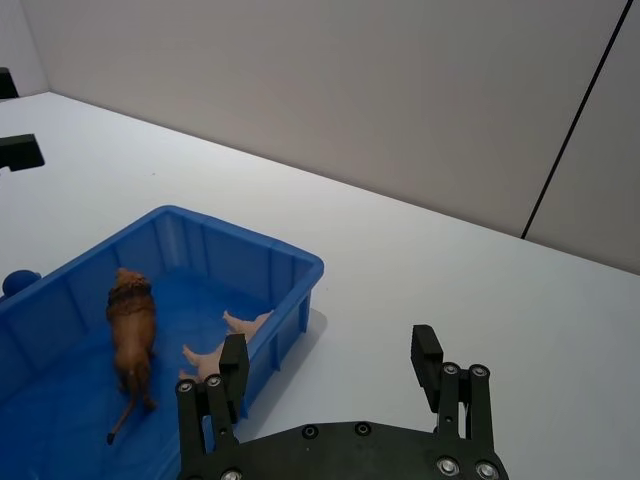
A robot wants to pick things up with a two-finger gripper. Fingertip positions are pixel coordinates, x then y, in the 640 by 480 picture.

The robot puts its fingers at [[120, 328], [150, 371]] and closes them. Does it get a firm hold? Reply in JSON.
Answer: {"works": false, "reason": "finger_hits_object"}

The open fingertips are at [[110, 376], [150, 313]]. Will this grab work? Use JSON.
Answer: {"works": false, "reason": "finger_hits_object"}

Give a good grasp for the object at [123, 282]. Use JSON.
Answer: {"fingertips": [[96, 355], [170, 342]]}

